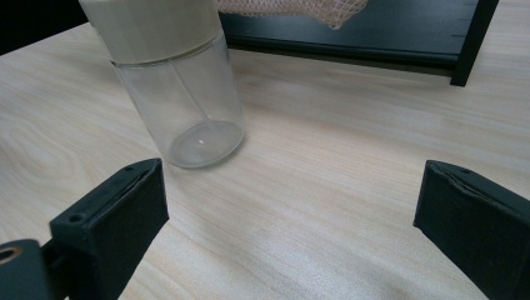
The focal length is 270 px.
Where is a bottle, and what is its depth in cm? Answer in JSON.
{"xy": [160, 34], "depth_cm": 12.2}
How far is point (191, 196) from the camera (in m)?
0.17
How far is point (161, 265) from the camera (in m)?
0.14
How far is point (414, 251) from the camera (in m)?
0.13
